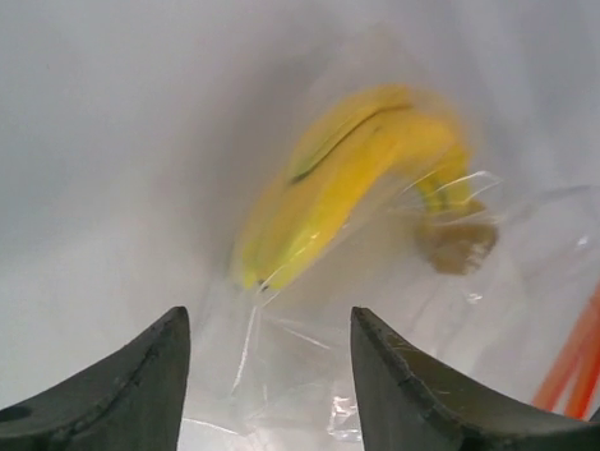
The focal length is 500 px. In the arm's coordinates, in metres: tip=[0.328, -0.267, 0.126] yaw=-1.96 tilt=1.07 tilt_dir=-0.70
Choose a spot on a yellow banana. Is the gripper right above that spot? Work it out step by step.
Yellow banana: at (373, 136)
Going straight down, the gripper lands at: (161, 319)
Gap right in the picture ≈ 0.085 m
Gap up in the picture ≈ 0.089 m
Picture right, in the arm's axes = (cos(yaw), sin(yaw)) = (cos(-1.96), sin(-1.96)) = (-0.379, -0.925)
Picture up, in the arm's axes = (-sin(yaw), cos(yaw)) = (0.925, -0.379)
Move = gap right · picture right + gap up · picture up = 0.085 · (-0.379, -0.925) + 0.089 · (0.925, -0.379) = (0.050, -0.112) m
Goal = tip + move = (0.328, -0.267) + (0.050, -0.112) = (0.378, -0.379) m
Distance to move = √(0.050² + (-0.112)²) = 0.123 m
Lined up (within 0.02 m)? 0.123 ≥ 0.02, so no
